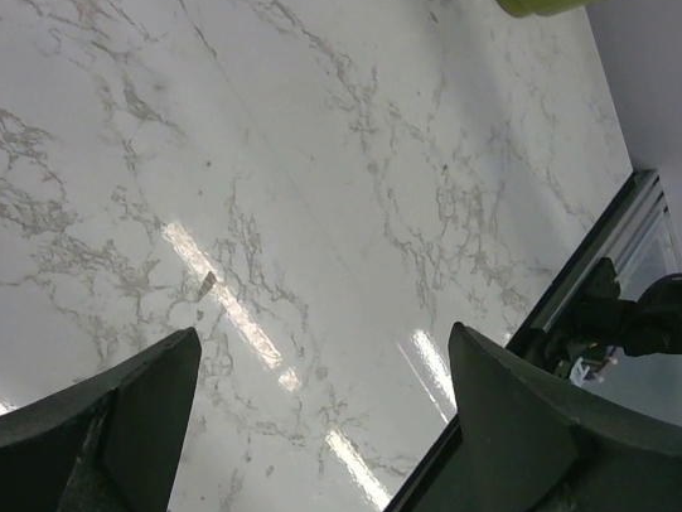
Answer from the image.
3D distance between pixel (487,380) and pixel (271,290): 30.5cm
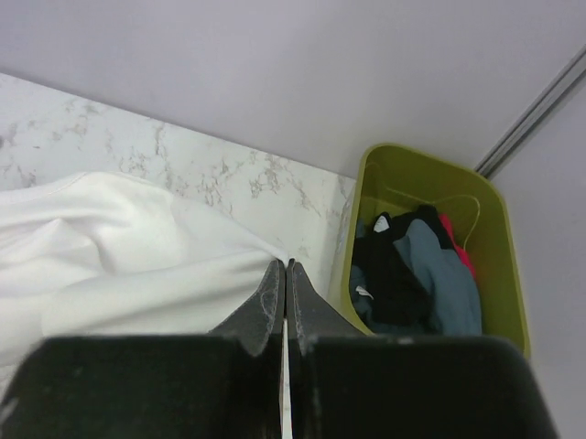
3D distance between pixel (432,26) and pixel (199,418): 64.3cm
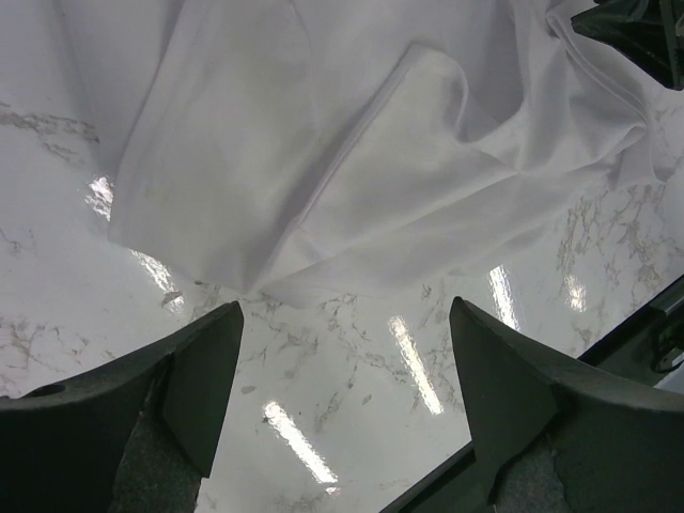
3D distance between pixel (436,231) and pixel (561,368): 20.6cm
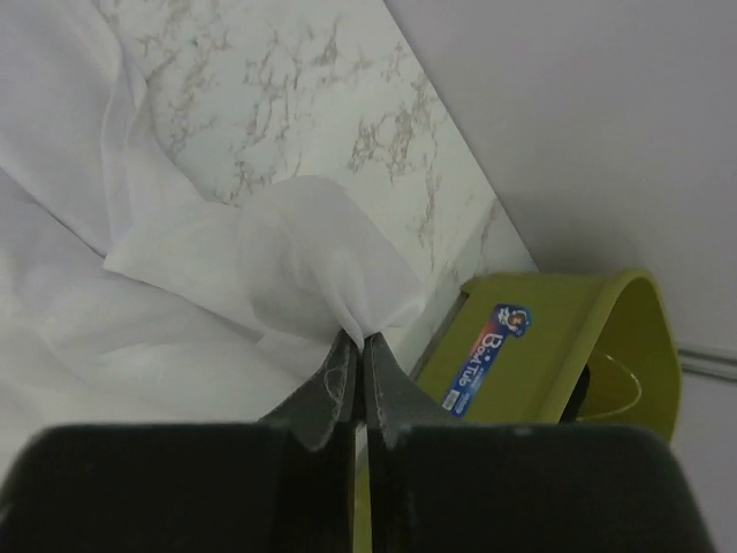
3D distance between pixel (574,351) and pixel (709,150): 19.1cm
